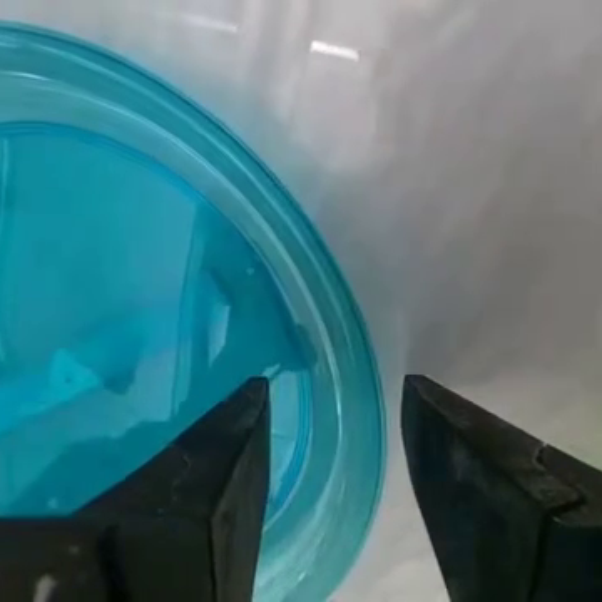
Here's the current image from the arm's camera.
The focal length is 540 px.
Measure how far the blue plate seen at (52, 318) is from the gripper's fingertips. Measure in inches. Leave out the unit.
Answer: 2.9
